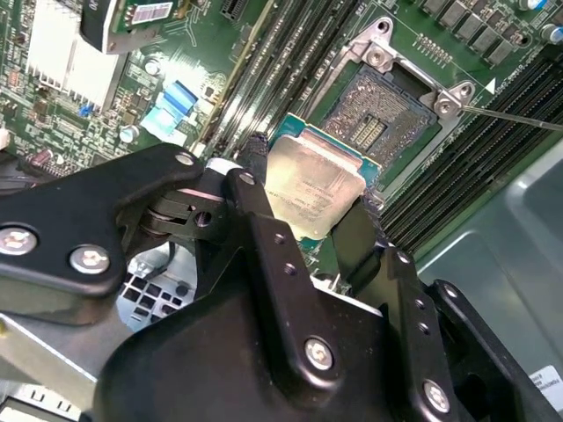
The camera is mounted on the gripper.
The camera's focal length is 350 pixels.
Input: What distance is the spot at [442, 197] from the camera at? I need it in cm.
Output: 21.7 cm.
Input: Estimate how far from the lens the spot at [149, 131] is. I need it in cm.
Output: 20.3 cm.
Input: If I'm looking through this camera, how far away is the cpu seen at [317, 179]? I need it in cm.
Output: 14.4 cm.
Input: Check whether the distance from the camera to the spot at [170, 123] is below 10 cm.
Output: No.
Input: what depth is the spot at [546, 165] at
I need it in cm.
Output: 19.7 cm.
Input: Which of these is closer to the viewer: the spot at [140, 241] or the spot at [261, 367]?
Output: The spot at [261, 367].
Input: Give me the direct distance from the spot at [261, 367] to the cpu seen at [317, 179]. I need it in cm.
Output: 9.3 cm.
